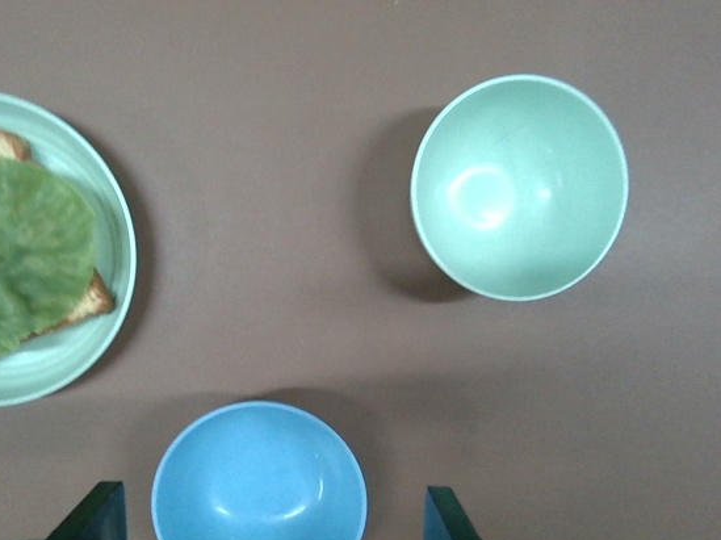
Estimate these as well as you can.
**Considering only up and down in the image, which one takes the gripper away from the green bowl near (520, 171)?**
down

**left or right: which way should the green bowl near (520, 171) move to be centred horizontally in the shot?**
left

**Which sideways direction is away from the lettuce for the gripper, left or right?**
right

**On the screen, to get to the lettuce, which vertical direction does the blue bowl near (260, 498) need to take?**
up

**On the image's horizontal axis, does the green bowl near (520, 171) fall left or right of the blue bowl near (260, 498)?**
right

